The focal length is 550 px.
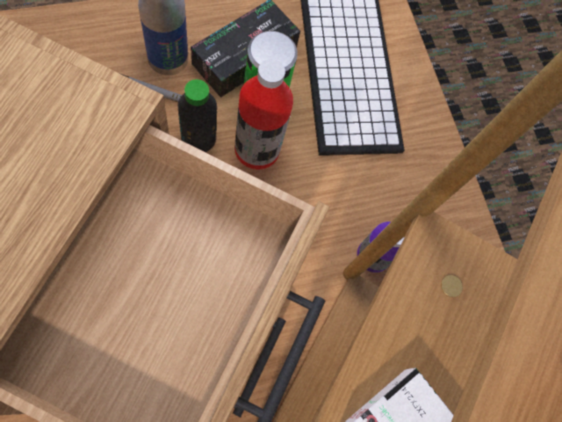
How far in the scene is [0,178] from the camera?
0.458m

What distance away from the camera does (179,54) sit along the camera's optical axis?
79.1cm

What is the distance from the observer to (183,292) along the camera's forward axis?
0.531 metres

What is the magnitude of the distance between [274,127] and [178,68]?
230mm

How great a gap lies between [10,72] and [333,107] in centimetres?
46.6

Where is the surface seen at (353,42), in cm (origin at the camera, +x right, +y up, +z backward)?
(11.5, 26.6, -86.8)

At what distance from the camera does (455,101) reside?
1.960 meters

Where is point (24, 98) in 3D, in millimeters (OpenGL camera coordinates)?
(-227, 100, -485)

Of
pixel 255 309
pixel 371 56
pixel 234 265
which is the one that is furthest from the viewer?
pixel 371 56

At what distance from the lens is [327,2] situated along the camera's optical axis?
0.888 meters

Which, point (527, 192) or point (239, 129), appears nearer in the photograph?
point (239, 129)

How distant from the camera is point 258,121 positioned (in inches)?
26.09

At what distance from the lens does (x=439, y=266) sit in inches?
18.97

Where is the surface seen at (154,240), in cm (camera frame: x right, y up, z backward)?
(-12.5, -2.9, -54.4)

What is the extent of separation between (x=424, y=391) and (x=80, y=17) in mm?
737

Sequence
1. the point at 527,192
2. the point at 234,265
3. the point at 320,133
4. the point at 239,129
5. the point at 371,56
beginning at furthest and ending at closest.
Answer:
1. the point at 527,192
2. the point at 371,56
3. the point at 320,133
4. the point at 239,129
5. the point at 234,265

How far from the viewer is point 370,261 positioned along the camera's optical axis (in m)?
0.654

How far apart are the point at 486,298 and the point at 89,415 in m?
0.364

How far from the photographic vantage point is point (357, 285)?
0.741 meters

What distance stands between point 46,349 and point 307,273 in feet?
1.173

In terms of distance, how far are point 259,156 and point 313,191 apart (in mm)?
99

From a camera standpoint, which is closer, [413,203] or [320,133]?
[413,203]

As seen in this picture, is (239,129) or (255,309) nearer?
(255,309)
